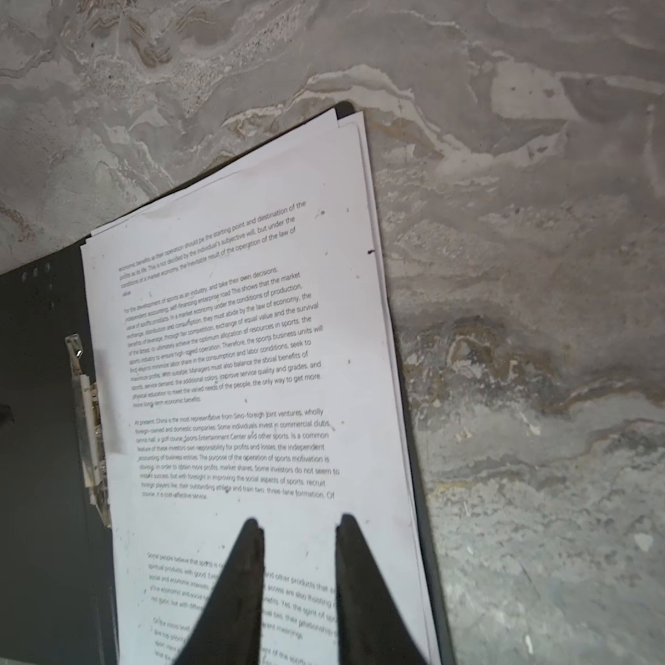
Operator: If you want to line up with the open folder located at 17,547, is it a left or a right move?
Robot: left
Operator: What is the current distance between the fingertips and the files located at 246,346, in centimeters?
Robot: approx. 13 cm
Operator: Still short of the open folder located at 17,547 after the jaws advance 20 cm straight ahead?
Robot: no
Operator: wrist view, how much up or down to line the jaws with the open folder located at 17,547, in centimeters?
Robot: down by 22 cm
